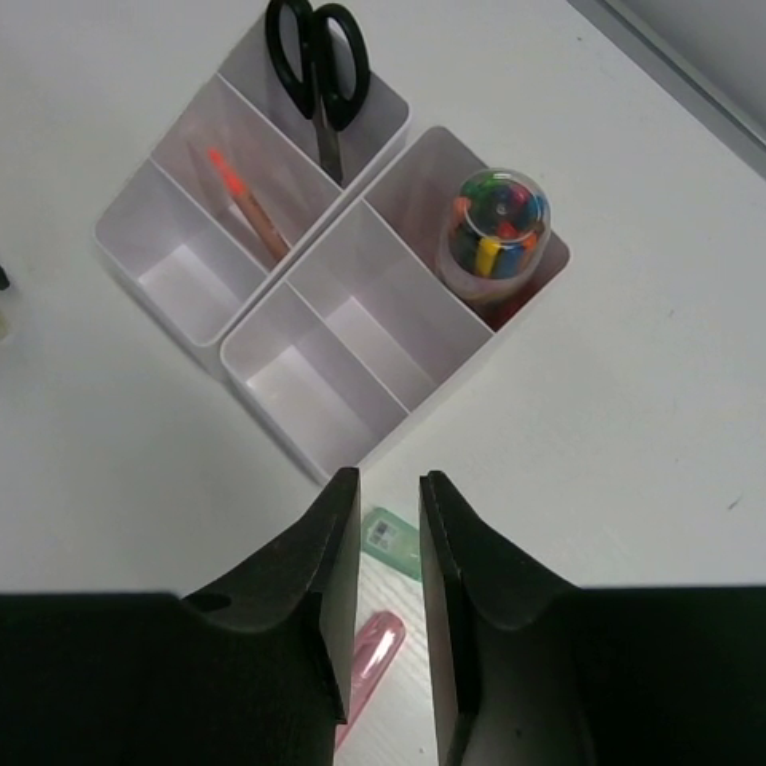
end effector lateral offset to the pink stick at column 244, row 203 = 8 centimeters to the left.
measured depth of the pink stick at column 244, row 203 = 35 centimeters.
